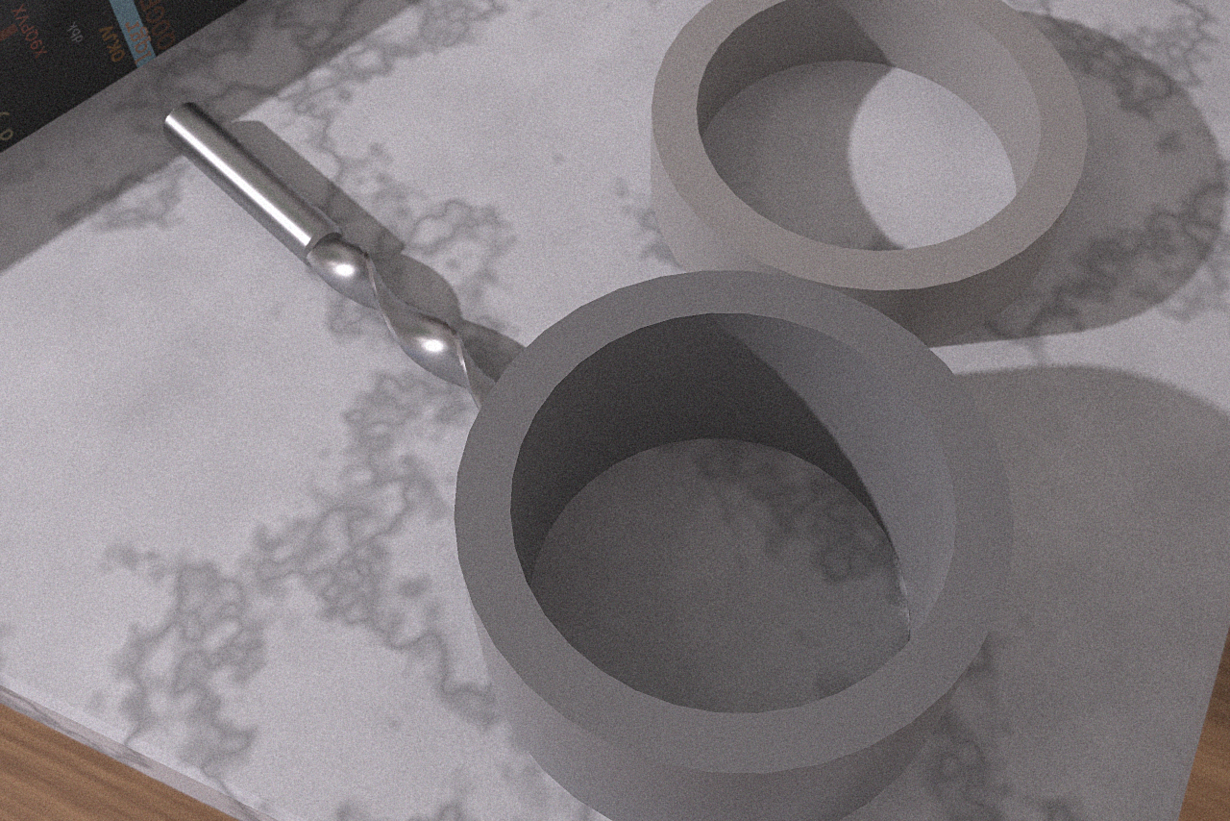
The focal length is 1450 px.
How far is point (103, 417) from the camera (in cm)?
31.3
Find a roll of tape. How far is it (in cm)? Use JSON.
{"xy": [911, 40], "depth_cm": 35.1}
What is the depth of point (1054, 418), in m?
0.310
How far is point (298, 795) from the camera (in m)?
0.272
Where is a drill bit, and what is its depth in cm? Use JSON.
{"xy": [320, 244], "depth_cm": 32.4}
